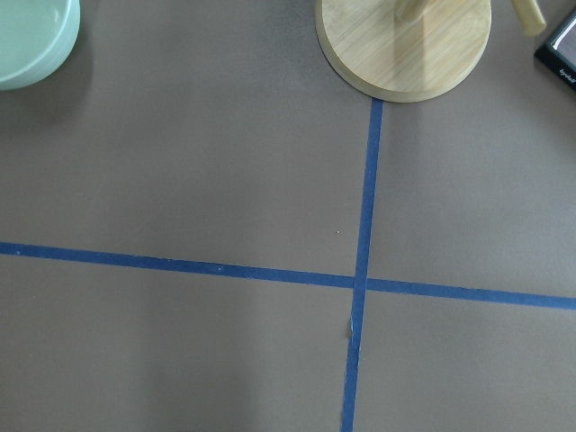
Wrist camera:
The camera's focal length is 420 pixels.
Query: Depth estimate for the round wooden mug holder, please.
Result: The round wooden mug holder sits about 35.2 centimetres away.
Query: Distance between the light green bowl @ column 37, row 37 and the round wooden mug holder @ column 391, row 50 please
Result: approx 30.1 centimetres
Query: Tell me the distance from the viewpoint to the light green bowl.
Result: It's 35.1 centimetres away.
